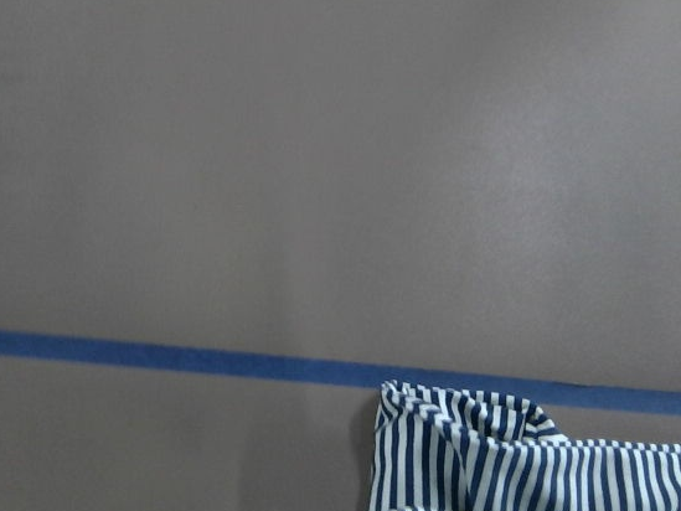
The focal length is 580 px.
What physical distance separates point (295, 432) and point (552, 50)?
22.9cm

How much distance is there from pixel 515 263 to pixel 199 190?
0.15m

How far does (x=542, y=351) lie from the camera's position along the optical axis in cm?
25.3

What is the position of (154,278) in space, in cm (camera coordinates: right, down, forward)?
(-8.0, 1.0, 24.6)

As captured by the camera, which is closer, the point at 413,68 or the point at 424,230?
the point at 424,230

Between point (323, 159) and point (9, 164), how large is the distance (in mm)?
141

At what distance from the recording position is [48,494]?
8.56 inches

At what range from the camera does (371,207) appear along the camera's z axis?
0.27 meters

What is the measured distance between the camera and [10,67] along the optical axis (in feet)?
0.88

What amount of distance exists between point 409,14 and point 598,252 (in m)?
0.15

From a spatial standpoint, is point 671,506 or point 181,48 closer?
point 671,506

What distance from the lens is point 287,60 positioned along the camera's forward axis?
28.4cm

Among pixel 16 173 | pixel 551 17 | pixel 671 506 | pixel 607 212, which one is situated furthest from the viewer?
pixel 551 17

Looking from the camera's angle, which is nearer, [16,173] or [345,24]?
[16,173]

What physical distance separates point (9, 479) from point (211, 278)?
0.357 feet

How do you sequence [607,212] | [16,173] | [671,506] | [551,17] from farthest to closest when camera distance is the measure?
[551,17] > [607,212] > [16,173] > [671,506]

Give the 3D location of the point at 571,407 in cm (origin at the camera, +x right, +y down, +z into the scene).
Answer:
(9.8, 6.4, 24.8)

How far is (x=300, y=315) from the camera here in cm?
24.7

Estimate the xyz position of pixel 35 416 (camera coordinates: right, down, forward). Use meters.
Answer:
(-0.121, 0.064, 0.225)

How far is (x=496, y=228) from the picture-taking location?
0.27 metres

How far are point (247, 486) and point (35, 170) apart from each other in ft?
0.54

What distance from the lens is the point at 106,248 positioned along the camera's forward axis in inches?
9.74

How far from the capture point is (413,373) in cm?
24.5
